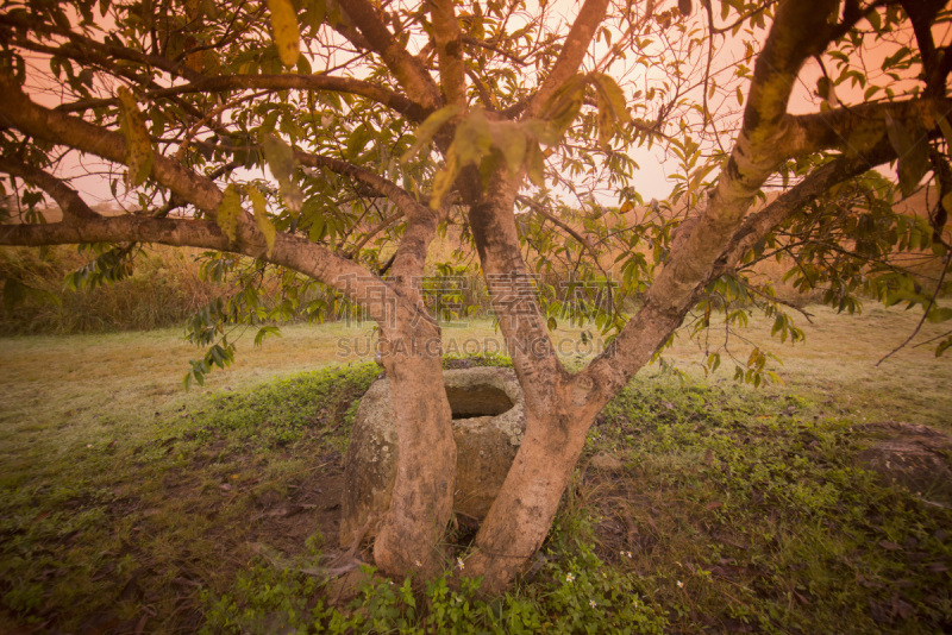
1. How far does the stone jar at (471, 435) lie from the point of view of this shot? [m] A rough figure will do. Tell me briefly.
It's roughly 2.9 m from the lens.
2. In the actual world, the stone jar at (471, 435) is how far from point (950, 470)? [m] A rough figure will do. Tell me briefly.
approx 3.2 m
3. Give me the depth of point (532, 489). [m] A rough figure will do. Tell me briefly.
Estimated at 2.3 m.
